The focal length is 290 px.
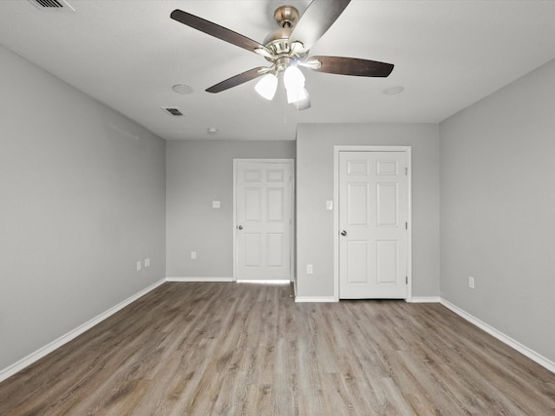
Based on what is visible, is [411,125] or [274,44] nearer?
[274,44]

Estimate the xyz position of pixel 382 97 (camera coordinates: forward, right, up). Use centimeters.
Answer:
(296, 111, 115)

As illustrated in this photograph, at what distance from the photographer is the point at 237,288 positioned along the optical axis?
4.46 metres

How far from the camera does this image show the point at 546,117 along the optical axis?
222cm

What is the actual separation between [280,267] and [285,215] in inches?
34.9

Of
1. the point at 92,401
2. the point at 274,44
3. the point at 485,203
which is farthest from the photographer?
the point at 485,203

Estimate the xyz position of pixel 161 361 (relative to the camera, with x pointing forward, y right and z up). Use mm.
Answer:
(2337, -931, -1241)

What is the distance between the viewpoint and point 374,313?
11.1 feet

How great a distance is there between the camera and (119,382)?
81.9 inches

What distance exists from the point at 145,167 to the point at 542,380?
4806 millimetres

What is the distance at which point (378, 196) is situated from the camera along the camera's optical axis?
3.81 m

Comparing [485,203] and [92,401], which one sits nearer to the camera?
[92,401]

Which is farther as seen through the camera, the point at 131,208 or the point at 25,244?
the point at 131,208

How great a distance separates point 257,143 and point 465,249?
11.3 feet

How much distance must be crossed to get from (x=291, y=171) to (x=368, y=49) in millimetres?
2898

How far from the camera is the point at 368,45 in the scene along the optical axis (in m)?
2.03

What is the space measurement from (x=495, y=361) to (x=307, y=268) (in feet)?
6.94

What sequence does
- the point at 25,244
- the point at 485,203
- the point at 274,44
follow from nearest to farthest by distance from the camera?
the point at 274,44
the point at 25,244
the point at 485,203

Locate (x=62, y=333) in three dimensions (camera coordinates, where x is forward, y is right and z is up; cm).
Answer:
(268, -196, -115)

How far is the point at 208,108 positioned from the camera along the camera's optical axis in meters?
3.34

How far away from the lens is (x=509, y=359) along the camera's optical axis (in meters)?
2.32

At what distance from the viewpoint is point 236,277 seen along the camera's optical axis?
4.89m

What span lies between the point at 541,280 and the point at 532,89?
160 centimetres
